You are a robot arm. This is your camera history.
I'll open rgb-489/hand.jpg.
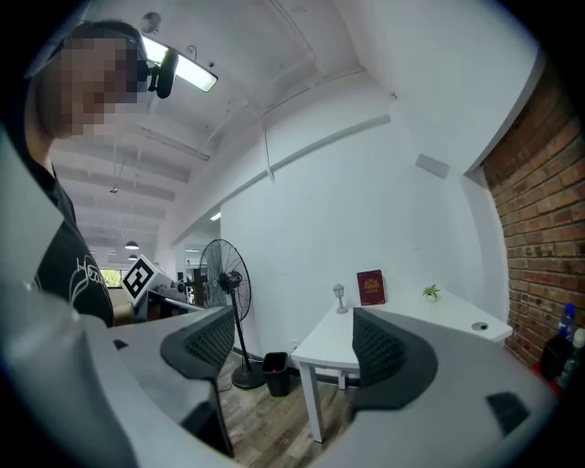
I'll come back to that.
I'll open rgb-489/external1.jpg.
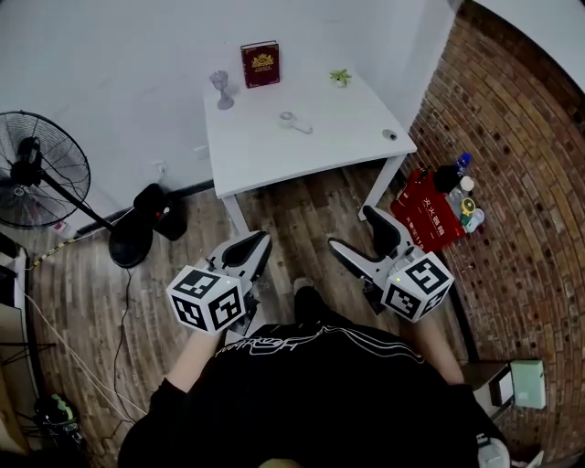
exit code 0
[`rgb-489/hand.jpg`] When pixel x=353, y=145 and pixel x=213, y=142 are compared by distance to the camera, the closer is pixel x=353, y=145.
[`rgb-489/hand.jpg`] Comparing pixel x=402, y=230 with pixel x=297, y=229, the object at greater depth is pixel x=297, y=229.
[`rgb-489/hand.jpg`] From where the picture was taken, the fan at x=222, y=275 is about 114.5 cm away.
